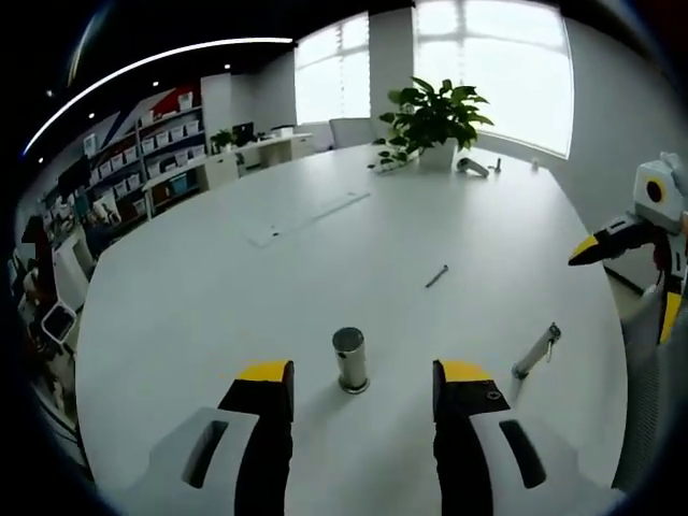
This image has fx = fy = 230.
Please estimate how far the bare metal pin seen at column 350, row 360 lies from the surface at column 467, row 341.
Around 126mm.

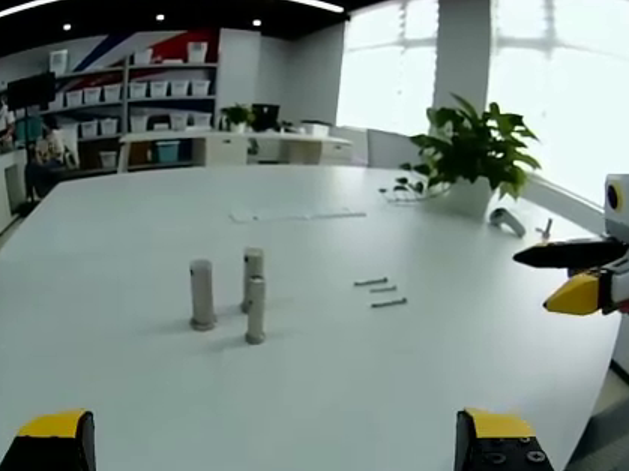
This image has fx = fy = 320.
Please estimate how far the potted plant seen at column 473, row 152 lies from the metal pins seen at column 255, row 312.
Around 836mm.

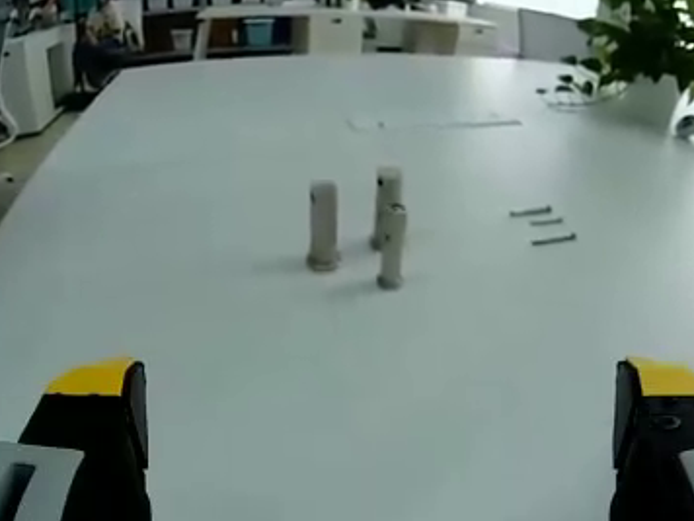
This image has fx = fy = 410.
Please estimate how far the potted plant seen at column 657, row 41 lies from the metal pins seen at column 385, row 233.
Around 836mm.

